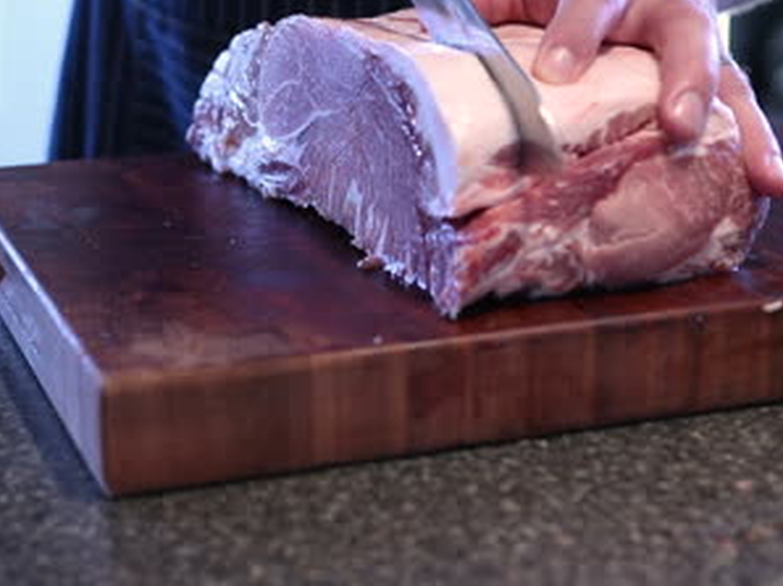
Question: How big is the large meat cut along its longest side?
Answer: 26.0 centimeters

Question: What is the distance between the camera and the large meat cut?
Answer: 116.7 centimeters

